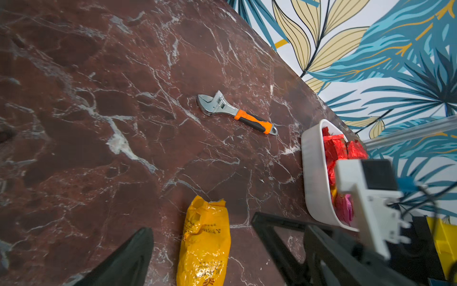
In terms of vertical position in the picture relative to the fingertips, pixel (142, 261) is further down.
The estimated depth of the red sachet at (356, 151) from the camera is 0.39 meters.
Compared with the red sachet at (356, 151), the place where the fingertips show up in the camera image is lower.
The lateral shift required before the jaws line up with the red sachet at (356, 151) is 0.31 meters right.
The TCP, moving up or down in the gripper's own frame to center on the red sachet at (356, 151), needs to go 0.11 meters down.
